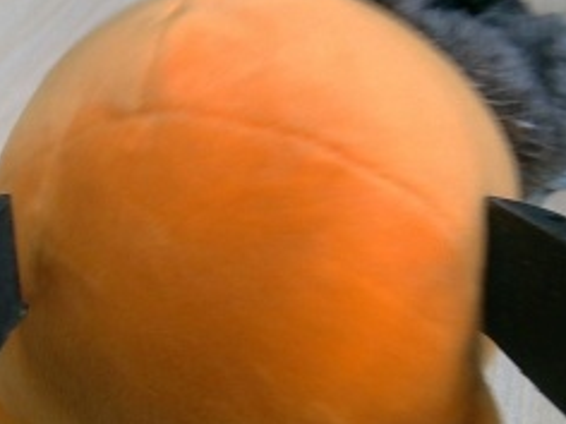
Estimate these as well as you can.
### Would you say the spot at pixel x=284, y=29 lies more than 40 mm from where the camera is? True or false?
True

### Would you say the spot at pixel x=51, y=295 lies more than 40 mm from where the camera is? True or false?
True

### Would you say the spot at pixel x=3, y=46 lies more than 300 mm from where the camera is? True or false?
False

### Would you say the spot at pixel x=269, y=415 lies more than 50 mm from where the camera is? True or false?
True

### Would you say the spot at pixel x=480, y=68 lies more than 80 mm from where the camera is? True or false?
True

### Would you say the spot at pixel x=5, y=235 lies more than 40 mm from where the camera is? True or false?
True

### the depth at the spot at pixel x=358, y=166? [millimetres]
86 mm

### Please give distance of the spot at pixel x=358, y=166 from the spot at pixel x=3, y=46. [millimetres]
209 mm

